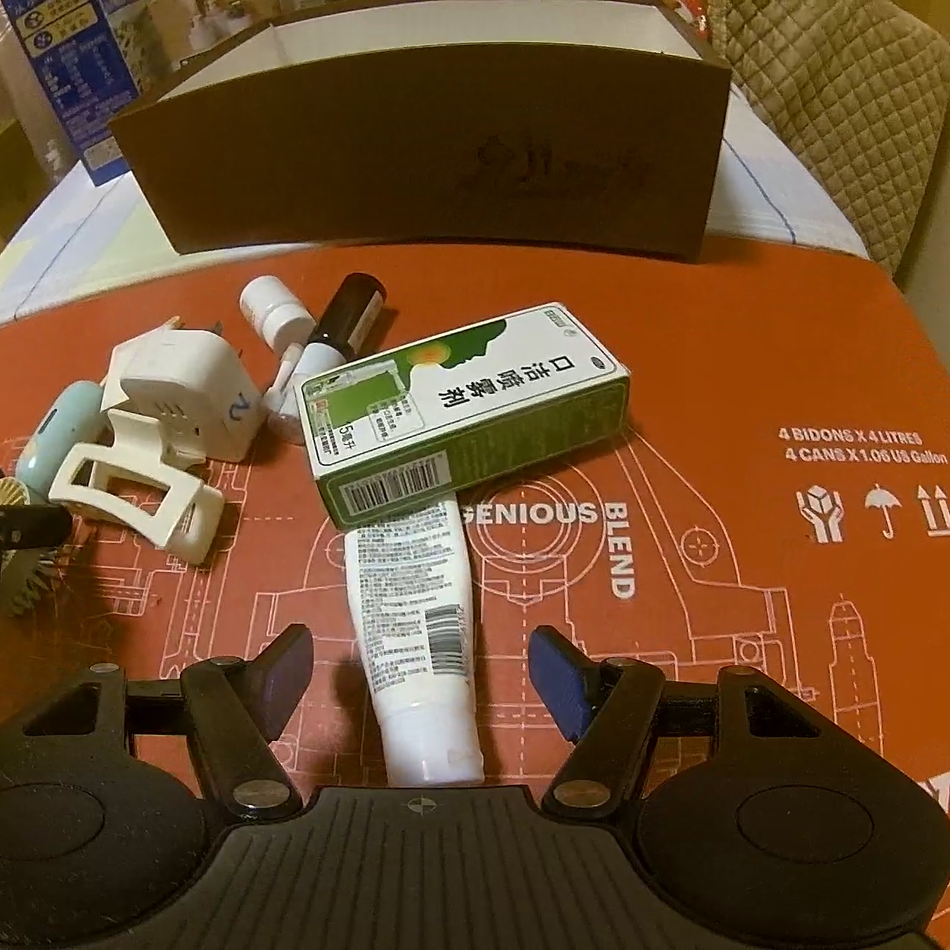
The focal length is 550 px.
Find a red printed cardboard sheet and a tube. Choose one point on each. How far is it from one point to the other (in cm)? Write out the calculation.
Red printed cardboard sheet: at (752, 350), depth ~ 22.3 cm
Tube: at (414, 628), depth ~ 16.5 cm
Offset in the image plane ~ 19.8 cm
Depth offset = 22.3 - 16.5 = 5.8 cm
Distance = sqrt(offset in the image plane**2 + depth offset**2) = sqrt(19.8**2 + 5.8**2) = 20.6 cm
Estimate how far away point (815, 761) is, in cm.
5.3
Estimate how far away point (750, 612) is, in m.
0.17
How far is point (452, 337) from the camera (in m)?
0.21
